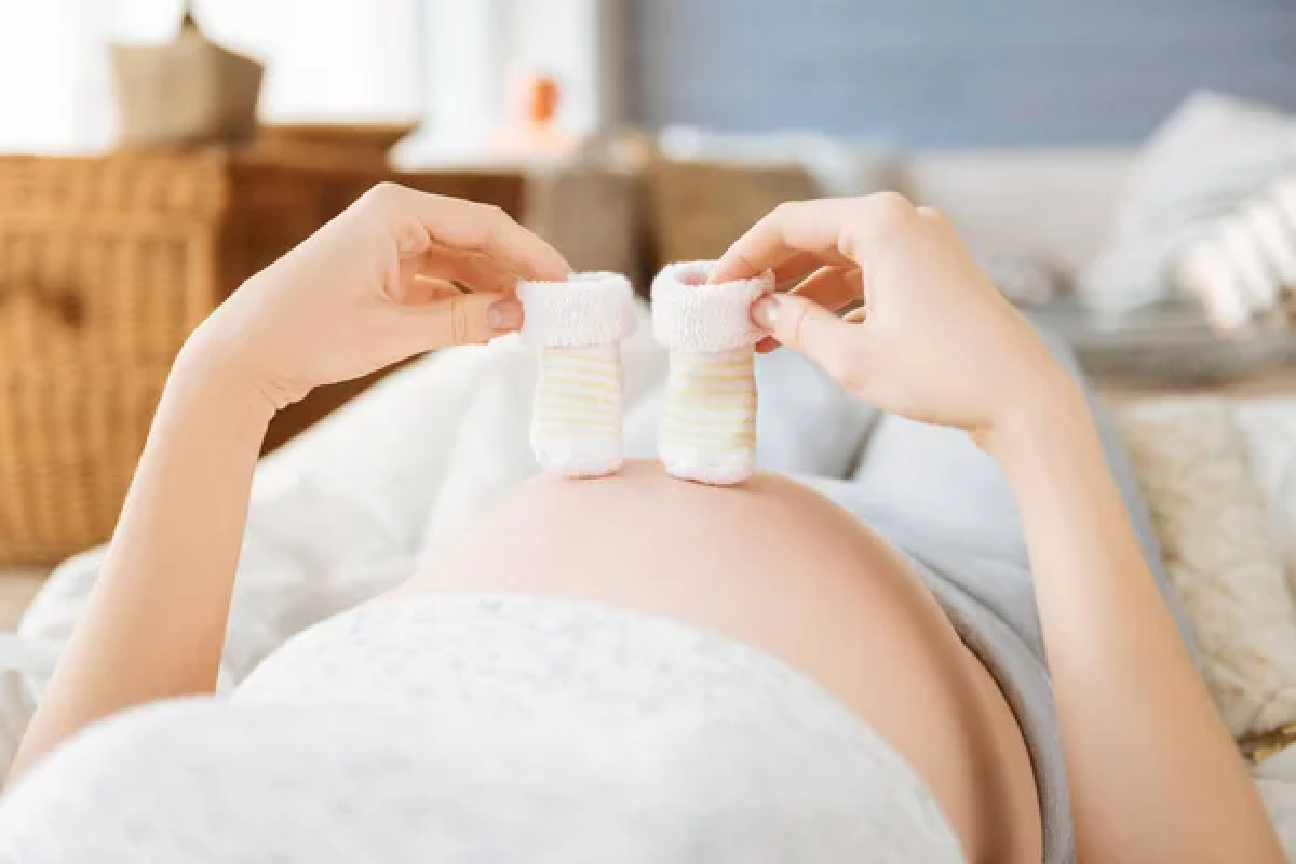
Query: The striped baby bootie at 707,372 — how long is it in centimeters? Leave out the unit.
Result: 9.5
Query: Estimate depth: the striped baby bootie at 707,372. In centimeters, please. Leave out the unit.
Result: 92.7
